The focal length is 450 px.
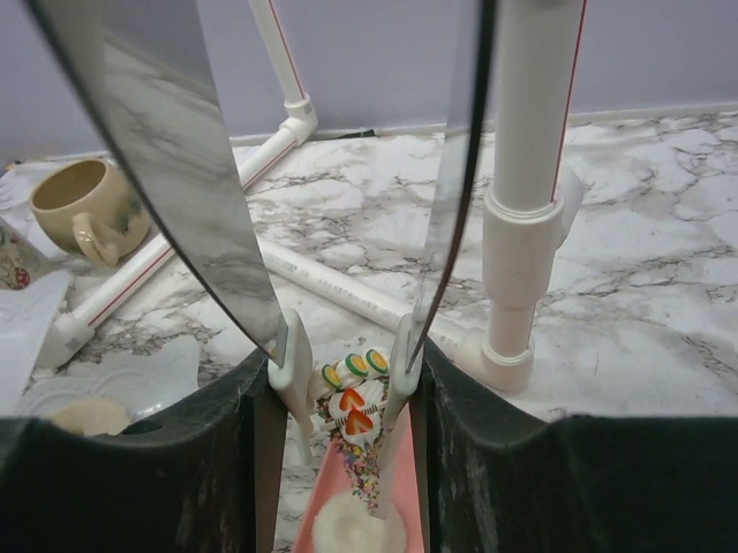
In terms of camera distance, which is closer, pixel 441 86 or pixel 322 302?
pixel 322 302

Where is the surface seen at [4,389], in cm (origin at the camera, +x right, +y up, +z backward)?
(-20.5, -6.1, -24.9)

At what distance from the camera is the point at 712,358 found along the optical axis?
0.997ft

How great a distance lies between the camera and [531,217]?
0.184m

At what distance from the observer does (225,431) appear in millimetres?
72

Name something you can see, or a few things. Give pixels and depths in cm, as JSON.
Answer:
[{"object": "small toy pastry", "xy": [355, 415], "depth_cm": 11.7}, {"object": "beige mug", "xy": [87, 206], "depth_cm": 44.0}]

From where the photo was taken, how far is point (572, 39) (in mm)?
132

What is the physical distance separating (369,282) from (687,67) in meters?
0.391

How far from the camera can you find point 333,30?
0.490 metres

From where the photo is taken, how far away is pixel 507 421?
6.8cm

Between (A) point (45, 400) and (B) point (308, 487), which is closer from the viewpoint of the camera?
(B) point (308, 487)

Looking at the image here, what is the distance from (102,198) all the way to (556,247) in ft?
1.431

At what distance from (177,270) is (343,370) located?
0.412m

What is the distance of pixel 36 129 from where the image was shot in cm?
69.6

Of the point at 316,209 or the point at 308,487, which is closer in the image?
the point at 308,487

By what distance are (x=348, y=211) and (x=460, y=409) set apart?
0.409 m

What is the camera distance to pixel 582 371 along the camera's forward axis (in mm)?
318

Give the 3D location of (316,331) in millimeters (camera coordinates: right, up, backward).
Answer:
(-48, -44, -388)
